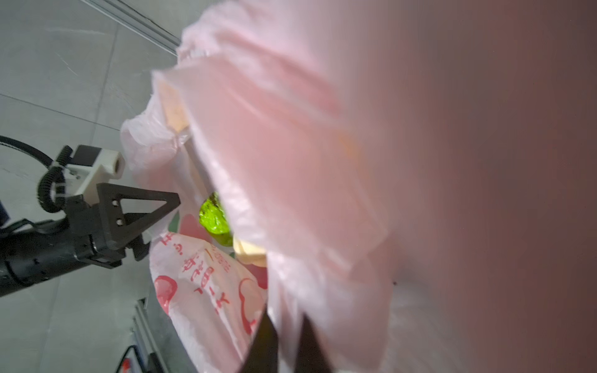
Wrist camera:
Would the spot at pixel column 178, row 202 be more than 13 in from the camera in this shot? nope
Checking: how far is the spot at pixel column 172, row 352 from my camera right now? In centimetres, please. 39.0 cm
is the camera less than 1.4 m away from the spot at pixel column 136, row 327 yep
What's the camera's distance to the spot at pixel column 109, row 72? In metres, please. 0.560 m
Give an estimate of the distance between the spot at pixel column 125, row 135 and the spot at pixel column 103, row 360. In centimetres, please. 66.0 cm
